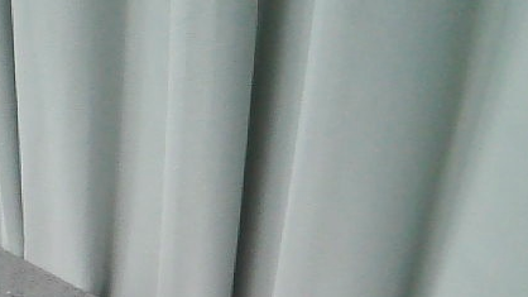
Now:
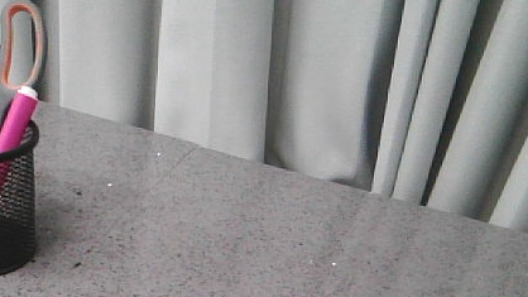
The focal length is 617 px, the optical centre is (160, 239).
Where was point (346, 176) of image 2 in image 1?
out of view
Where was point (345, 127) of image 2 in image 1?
out of view
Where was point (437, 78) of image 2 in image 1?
out of view
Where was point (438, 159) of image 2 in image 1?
out of view
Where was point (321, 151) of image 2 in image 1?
out of view
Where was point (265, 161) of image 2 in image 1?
out of view
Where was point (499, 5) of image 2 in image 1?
out of view
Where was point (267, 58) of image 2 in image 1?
out of view
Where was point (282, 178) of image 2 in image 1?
out of view
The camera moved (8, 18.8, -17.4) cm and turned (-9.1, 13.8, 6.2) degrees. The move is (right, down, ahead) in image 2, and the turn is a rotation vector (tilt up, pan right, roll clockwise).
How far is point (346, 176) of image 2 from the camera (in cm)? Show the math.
Match in image 1: out of view, so can't triangulate
Depth ~ 67.7 cm
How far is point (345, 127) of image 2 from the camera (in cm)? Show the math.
Match in image 1: out of view, so can't triangulate
Depth ~ 64.9 cm
